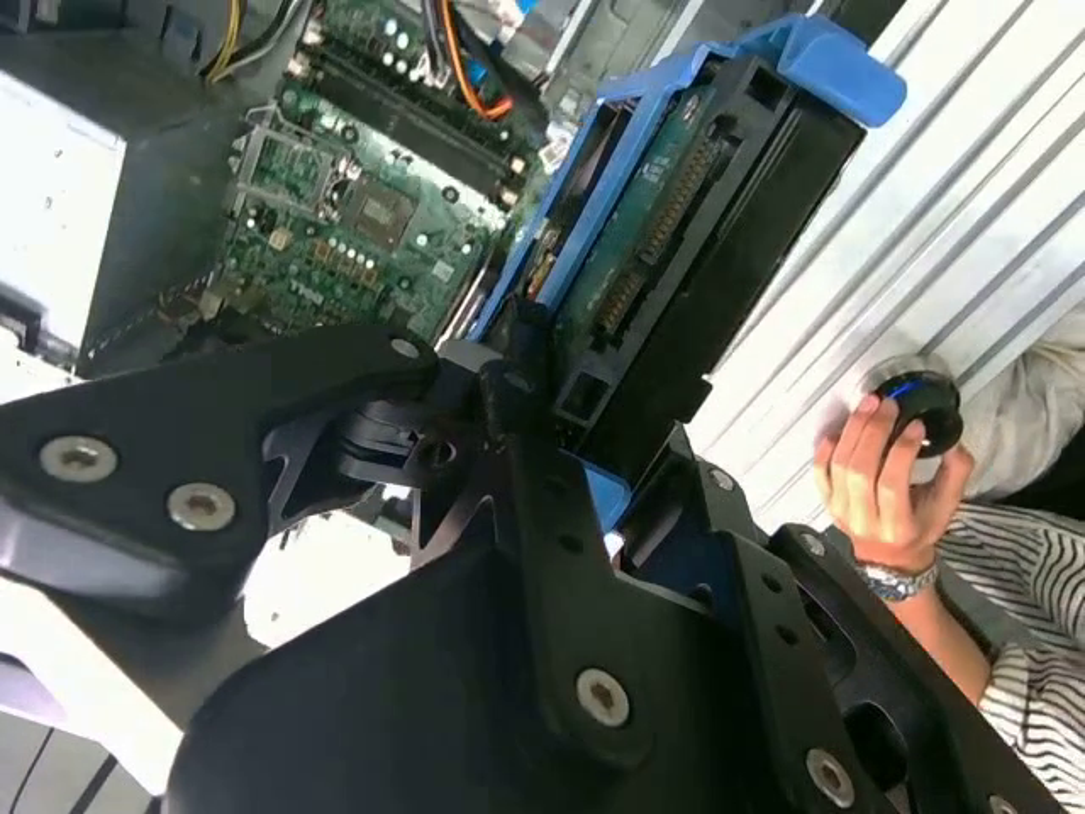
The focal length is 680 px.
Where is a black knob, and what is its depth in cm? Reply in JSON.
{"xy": [914, 409], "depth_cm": 47.0}
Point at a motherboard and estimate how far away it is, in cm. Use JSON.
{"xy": [338, 223], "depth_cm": 46.7}
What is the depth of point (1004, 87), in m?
0.404
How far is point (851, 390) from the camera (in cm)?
51.7
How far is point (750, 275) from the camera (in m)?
0.113
